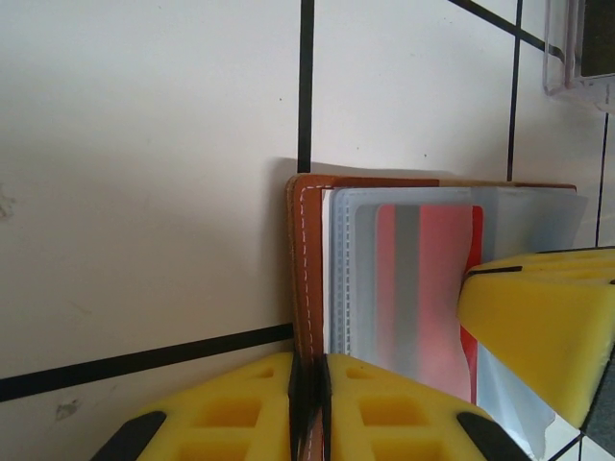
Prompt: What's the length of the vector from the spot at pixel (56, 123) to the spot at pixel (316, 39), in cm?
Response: ~6.1 cm

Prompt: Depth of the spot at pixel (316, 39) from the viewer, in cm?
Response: ~9.3 cm

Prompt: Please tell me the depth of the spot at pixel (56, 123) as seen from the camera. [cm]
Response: ~6.4 cm

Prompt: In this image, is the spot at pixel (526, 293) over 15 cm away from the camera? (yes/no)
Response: no

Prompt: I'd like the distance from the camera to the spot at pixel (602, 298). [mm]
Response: ~84 mm

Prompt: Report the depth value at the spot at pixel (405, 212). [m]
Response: ~0.106 m

